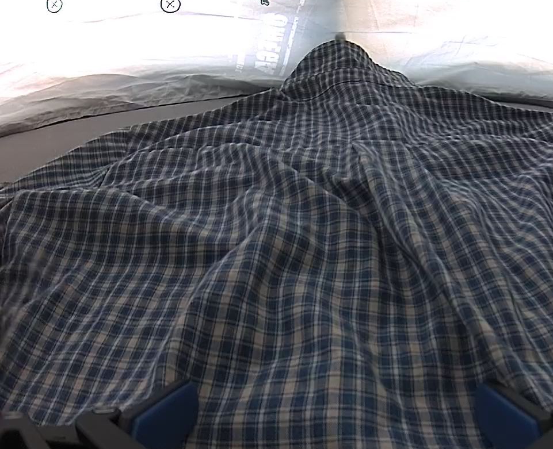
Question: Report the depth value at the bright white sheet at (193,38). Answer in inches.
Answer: ~21.4 in

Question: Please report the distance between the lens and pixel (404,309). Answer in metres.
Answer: ~0.173 m

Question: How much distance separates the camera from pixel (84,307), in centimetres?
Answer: ~19.7 cm

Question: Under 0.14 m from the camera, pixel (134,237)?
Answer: No

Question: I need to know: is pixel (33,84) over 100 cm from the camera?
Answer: No

